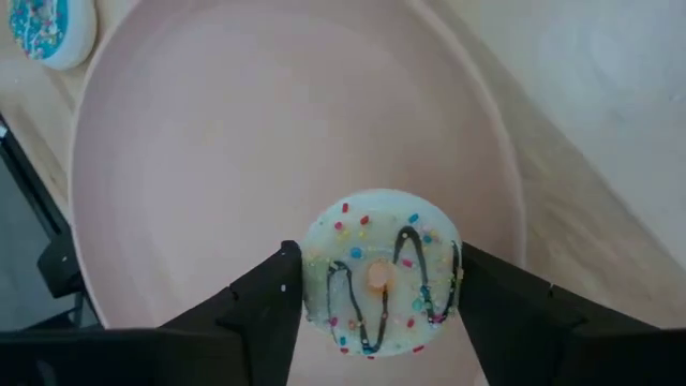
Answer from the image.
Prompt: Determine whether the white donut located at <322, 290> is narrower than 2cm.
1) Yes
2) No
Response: 2

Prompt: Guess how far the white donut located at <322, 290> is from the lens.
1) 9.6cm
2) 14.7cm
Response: 1

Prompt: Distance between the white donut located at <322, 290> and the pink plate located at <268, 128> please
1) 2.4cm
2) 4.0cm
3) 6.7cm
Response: 3

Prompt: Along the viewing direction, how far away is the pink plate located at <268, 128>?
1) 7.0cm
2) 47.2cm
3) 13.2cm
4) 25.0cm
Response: 3

